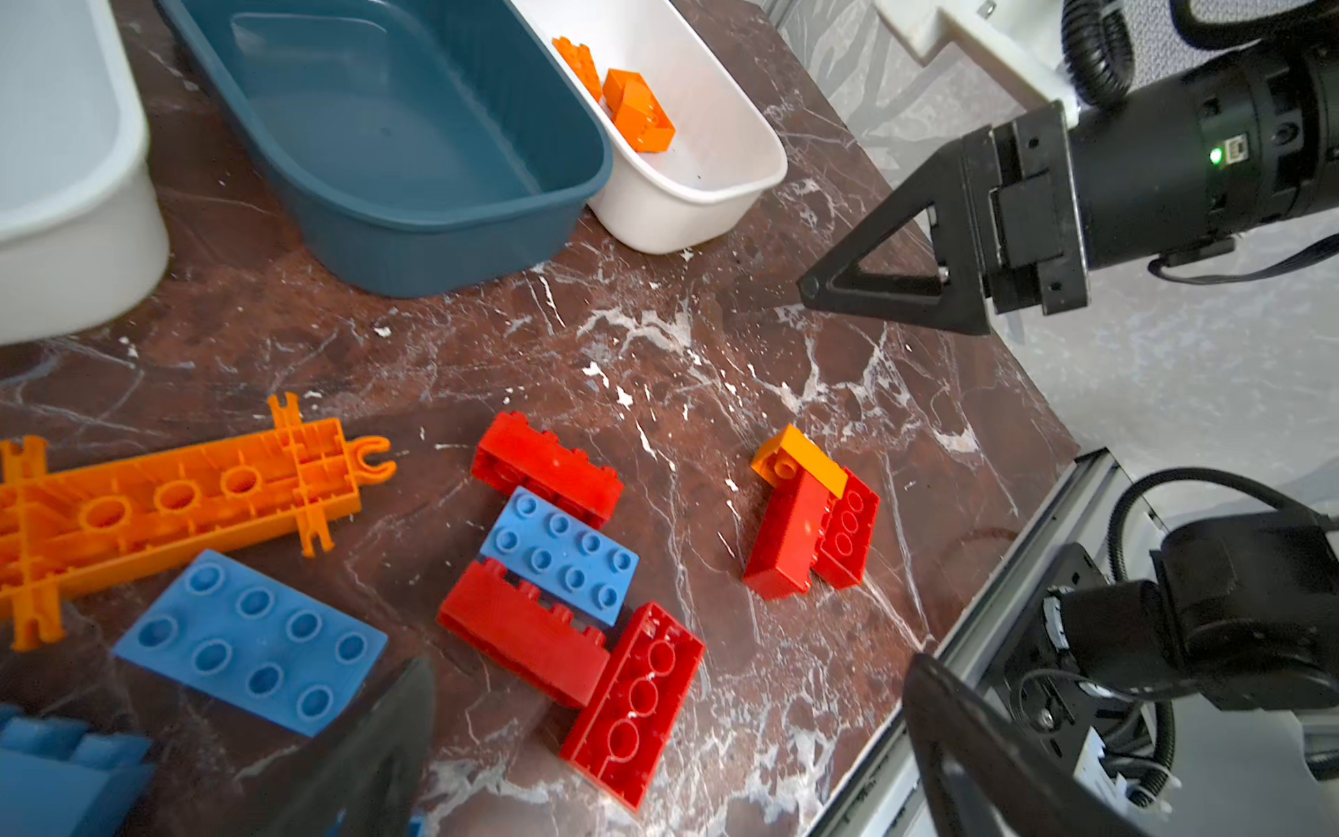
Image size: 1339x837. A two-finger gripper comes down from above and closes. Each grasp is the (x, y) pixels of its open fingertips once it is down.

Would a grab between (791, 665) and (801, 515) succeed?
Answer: No

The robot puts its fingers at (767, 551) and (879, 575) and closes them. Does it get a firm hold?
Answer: No

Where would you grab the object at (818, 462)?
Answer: [[748, 529], [852, 590]]

